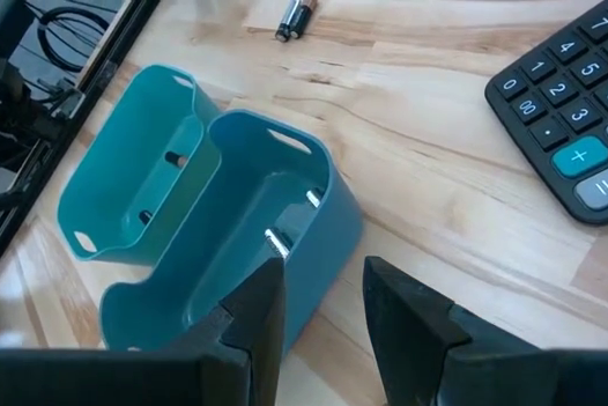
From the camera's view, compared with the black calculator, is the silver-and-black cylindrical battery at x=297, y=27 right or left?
left
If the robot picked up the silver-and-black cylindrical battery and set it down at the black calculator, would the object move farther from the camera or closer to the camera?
closer
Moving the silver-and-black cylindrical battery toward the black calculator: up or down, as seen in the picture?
down
